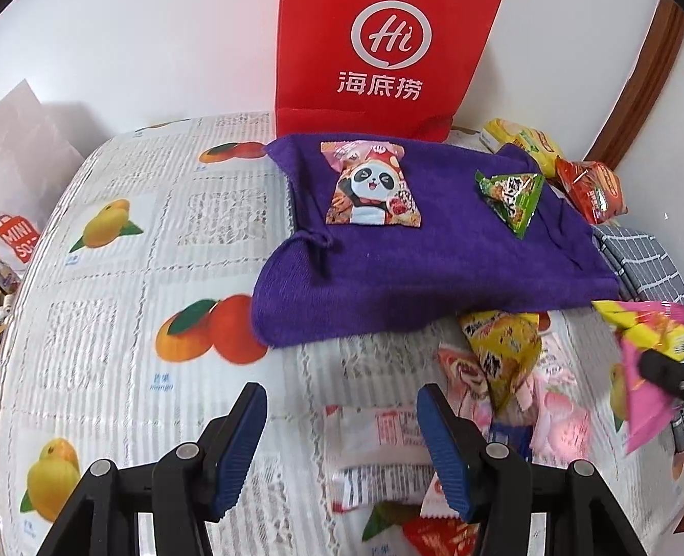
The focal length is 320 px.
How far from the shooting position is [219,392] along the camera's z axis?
6.88 inches

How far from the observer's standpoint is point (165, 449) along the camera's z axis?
14.7 cm

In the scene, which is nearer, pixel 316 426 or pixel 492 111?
pixel 316 426

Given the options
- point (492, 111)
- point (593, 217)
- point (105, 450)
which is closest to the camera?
point (105, 450)

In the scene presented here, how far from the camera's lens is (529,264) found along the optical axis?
280 mm

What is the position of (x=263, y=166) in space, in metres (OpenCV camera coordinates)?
(-0.086, -0.123, 0.322)

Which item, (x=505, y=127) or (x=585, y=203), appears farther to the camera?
(x=505, y=127)

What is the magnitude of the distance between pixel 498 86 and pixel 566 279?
15.21 inches

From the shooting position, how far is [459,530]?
12.0 cm

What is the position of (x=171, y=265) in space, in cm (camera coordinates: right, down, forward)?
(-13.7, -1.3, 22.8)

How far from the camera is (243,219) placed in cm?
26.6

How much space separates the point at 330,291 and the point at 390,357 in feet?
0.207

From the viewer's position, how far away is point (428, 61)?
279 mm

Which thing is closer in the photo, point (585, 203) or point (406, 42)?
point (406, 42)

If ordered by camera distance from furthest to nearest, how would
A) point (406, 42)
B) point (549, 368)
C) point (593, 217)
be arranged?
1. point (593, 217)
2. point (406, 42)
3. point (549, 368)

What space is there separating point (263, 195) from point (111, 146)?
11.51 inches

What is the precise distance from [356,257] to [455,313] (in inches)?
3.49

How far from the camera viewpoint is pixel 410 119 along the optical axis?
349mm

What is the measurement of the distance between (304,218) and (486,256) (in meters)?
0.169

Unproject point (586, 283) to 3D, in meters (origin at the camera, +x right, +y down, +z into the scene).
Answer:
(0.235, -0.001, 0.235)

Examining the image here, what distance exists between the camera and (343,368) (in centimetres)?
19.7

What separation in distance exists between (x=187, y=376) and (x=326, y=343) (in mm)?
96

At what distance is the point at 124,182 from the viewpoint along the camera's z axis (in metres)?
0.290
